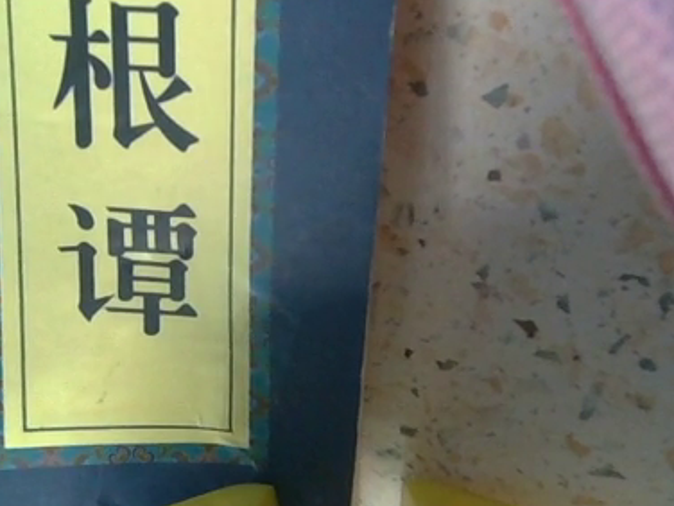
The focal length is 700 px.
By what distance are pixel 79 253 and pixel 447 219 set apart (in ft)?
0.139

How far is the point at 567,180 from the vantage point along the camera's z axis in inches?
2.98

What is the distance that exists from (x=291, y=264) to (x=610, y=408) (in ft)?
0.132

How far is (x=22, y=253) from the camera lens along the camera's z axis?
8.0 centimetres

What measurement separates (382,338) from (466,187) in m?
0.022

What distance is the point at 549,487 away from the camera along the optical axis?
0.087m

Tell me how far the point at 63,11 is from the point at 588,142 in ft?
0.186

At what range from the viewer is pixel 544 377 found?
0.272 feet

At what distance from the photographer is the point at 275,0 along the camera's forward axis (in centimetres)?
7.1

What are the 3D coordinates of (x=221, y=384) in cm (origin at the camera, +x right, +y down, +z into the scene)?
(-1.4, 1.6, 8.3)

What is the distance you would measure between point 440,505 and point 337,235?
33mm

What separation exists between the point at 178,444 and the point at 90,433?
0.036 feet

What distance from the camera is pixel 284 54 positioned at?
2.84 inches

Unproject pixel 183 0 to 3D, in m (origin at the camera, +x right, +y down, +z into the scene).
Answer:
(-0.016, -0.026, 0.071)

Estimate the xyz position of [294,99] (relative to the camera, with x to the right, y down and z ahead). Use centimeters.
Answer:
(-0.4, -1.6, 7.3)

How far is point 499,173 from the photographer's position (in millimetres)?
78

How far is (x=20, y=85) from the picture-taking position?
0.246ft

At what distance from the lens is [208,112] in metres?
0.074
